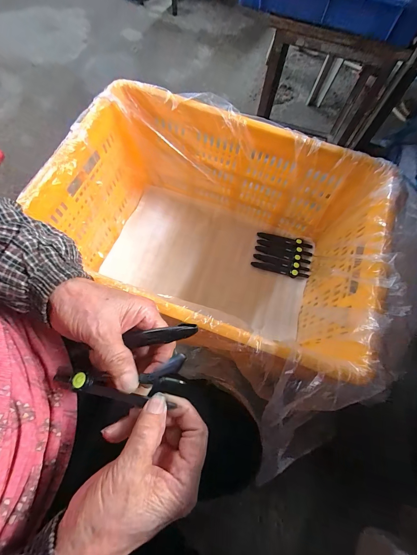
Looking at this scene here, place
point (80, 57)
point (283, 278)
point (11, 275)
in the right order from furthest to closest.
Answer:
point (80, 57) > point (283, 278) > point (11, 275)

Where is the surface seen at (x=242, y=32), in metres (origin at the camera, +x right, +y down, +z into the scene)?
(0.180, -1.298, 1.358)

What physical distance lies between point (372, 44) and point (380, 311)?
26.87 inches

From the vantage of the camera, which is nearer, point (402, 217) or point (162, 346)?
point (162, 346)

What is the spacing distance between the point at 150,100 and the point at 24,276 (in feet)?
1.234

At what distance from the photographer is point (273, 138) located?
0.420 metres

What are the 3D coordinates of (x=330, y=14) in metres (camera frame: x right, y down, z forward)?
(0.274, -0.592, 0.577)

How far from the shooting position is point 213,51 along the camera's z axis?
1437 millimetres

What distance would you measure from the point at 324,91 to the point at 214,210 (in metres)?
0.941

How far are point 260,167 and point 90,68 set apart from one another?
1370 mm

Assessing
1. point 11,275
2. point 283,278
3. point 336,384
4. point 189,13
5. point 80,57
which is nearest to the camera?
point 11,275

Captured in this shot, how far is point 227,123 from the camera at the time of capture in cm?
42.0

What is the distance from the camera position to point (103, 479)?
0.170 metres

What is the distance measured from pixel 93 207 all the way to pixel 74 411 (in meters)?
0.347

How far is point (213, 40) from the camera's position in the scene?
4.617 feet

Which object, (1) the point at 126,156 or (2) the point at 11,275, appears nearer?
(2) the point at 11,275

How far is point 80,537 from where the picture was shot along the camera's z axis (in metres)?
0.156

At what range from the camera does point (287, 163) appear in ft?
1.471

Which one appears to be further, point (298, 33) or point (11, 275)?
point (298, 33)

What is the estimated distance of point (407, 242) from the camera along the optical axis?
0.461 meters

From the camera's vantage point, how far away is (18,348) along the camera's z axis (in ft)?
0.806

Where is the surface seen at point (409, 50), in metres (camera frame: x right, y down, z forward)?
(0.469, -0.530, 0.599)

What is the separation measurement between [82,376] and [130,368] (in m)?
0.051
